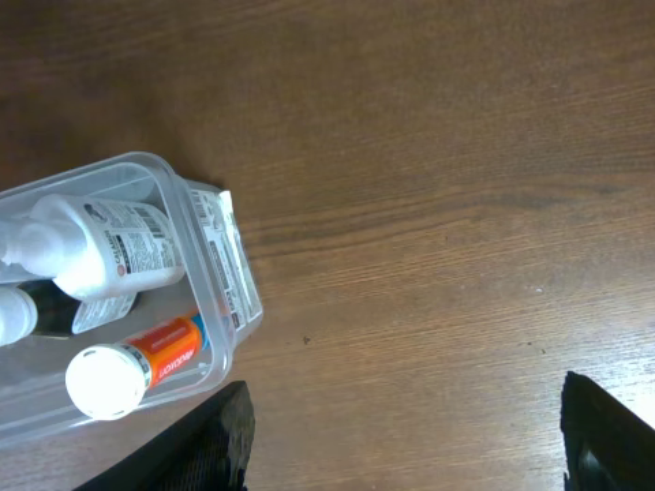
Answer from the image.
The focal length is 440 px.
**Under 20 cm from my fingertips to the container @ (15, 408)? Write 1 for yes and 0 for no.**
0

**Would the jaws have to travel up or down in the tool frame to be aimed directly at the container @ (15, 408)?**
down

